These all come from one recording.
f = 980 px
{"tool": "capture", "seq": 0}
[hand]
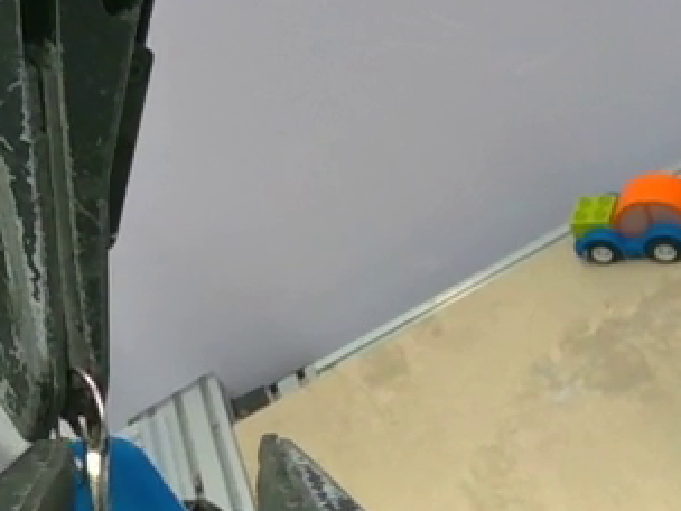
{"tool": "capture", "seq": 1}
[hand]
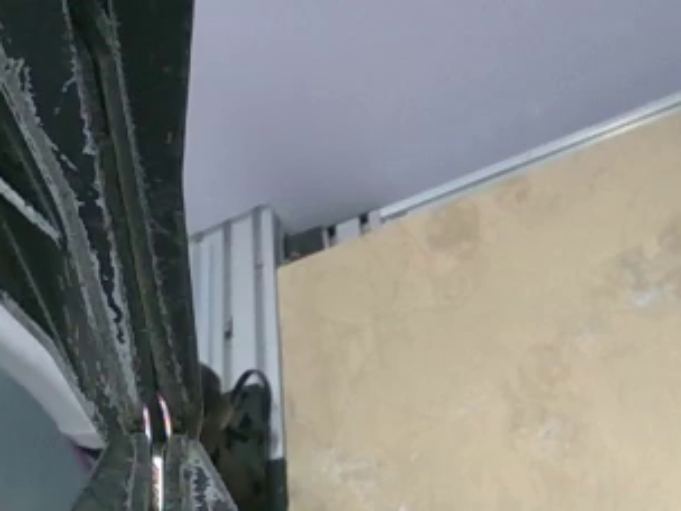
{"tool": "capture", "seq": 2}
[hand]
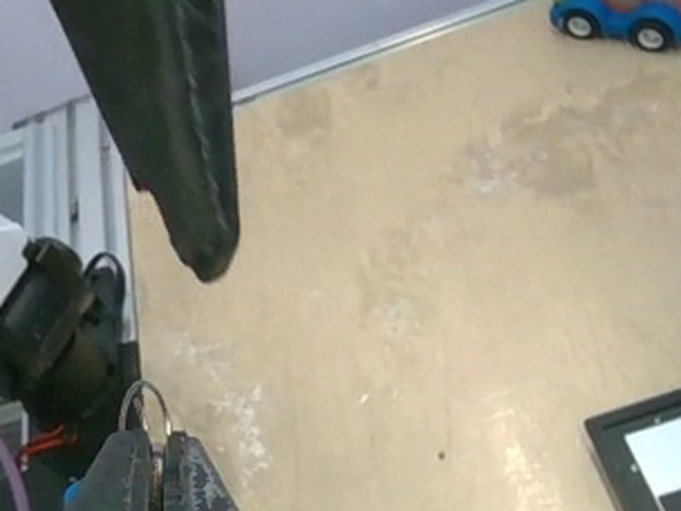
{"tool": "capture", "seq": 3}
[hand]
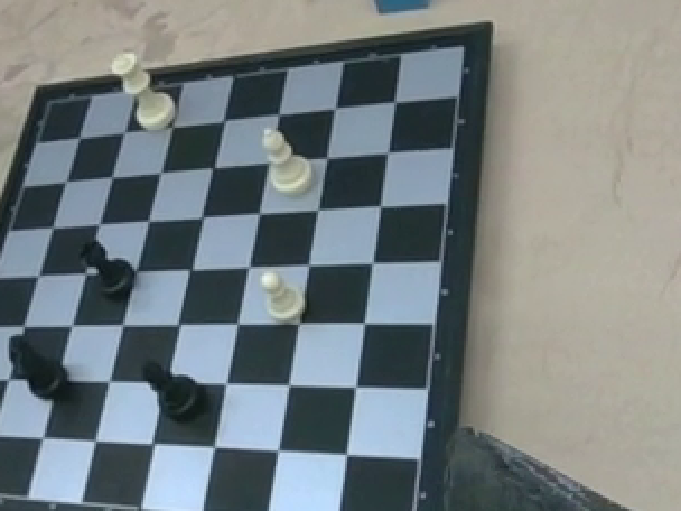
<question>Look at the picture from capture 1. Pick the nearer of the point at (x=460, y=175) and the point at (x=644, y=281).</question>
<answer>The point at (x=644, y=281) is nearer the lens.</answer>
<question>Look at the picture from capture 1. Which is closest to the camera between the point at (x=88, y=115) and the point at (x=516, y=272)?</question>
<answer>It looks like the point at (x=88, y=115) is nearer.</answer>
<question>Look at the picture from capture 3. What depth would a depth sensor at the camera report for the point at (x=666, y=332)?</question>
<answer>Approximately 489 mm.</answer>
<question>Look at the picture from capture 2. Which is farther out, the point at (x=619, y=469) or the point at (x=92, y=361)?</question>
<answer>The point at (x=92, y=361).</answer>
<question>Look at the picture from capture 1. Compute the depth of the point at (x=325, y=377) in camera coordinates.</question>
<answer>Maybe 728 mm.</answer>
